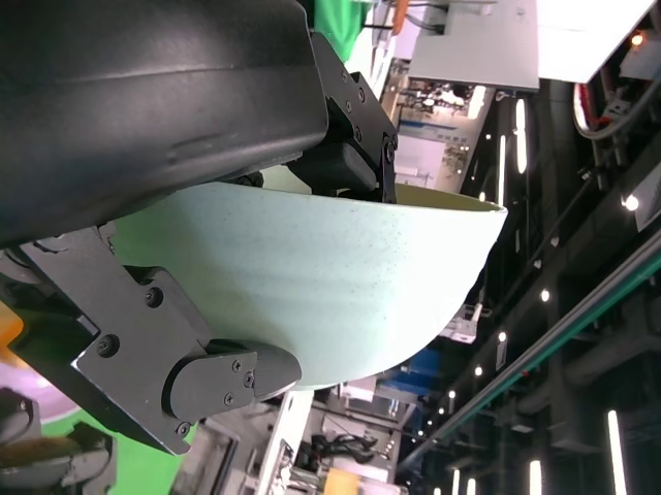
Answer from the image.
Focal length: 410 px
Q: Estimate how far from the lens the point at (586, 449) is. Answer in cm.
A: The point at (586, 449) sits about 429.1 cm away.
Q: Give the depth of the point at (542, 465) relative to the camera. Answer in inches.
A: Around 193.3 in.
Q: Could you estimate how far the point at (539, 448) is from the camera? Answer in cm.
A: Somewhere near 515.8 cm.
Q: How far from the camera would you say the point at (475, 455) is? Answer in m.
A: Maybe 6.439 m.
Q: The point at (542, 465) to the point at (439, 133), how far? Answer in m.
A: Just about 4.366 m.
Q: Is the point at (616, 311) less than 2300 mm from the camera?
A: No.
